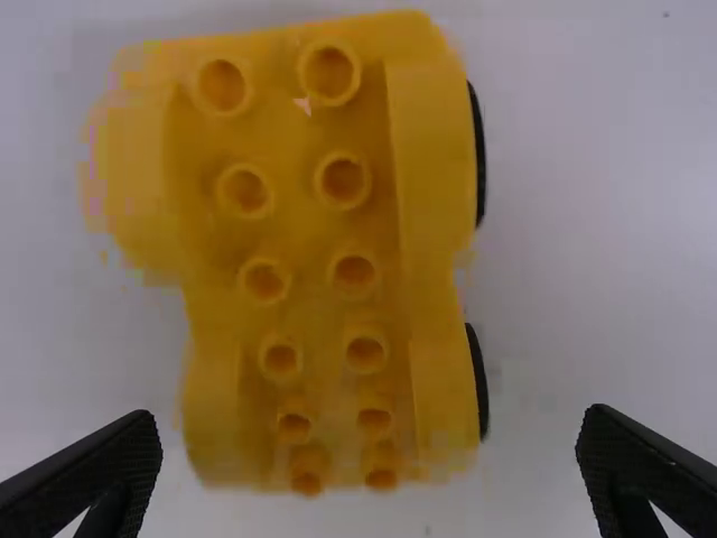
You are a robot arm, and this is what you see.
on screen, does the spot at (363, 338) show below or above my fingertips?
above
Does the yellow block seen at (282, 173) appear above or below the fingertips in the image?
above
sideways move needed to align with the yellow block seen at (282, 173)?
1.4 cm to the left
